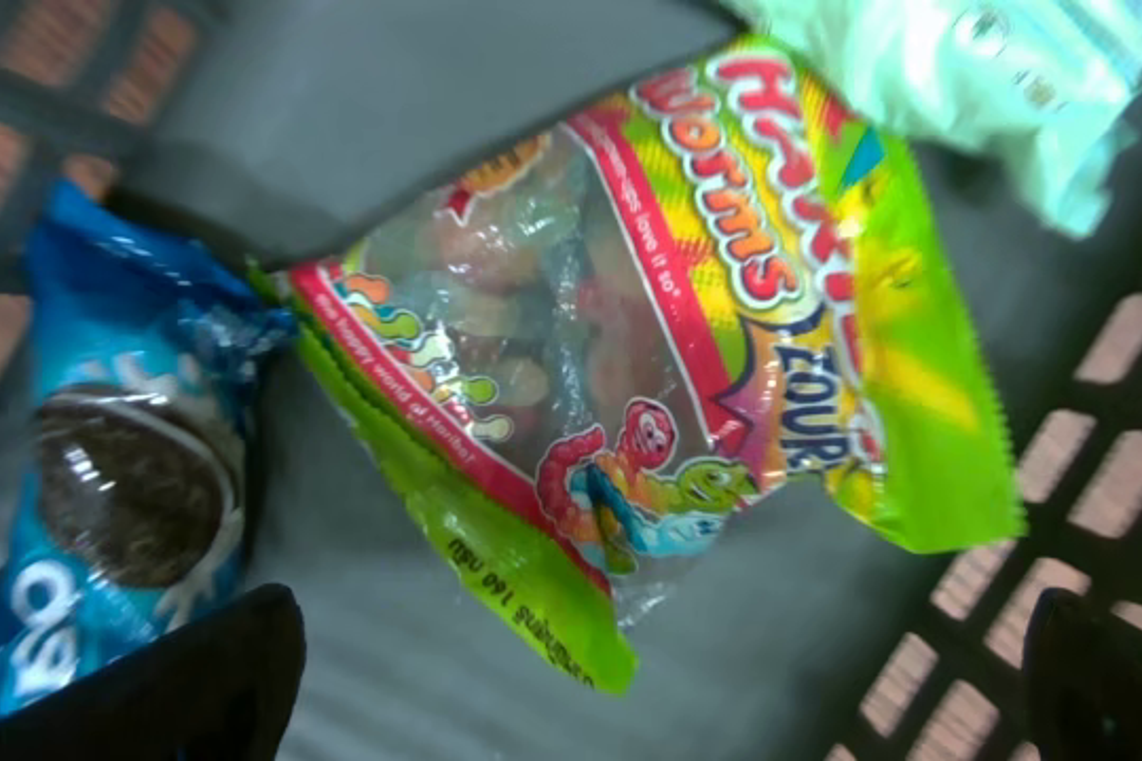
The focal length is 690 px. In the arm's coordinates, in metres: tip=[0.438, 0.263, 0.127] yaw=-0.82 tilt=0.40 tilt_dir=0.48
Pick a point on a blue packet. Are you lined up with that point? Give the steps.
Blue packet: pixel (155, 328)
Spot straight below the gripper: (616, 497)
Offset right in the picture: about -0.100 m
Offset up in the picture: about 0.040 m
Picture right, in the arm's axes = (cos(yaw), sin(yaw)) = (cos(-0.82), sin(-0.82)) = (0.682, -0.731)
Picture up, in the arm's axes = (-sin(yaw), cos(yaw)) = (0.731, 0.682)
Move = offset right * picture right + offset up * picture up = -0.100 * (0.682, -0.731) + 0.040 * (0.731, 0.682) = (-0.039, 0.100) m
Target = tip + move = (0.438, 0.263) + (-0.039, 0.100) = (0.399, 0.363) m
Length of the move = sqrt((-0.039)^2 + 0.100^2) = 0.107 m
Lined up (within 0.02 m)? 0.107 >= 0.02, so no
